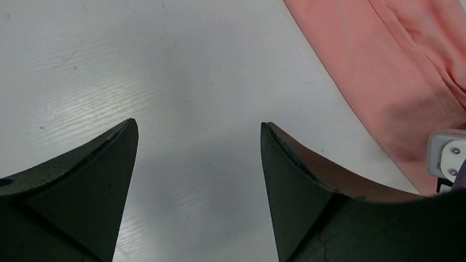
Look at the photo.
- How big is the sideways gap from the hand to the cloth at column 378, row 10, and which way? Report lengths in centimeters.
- About 20.6 cm to the right.
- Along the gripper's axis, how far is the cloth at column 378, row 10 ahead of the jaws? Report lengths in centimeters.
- 23.2 cm forward.
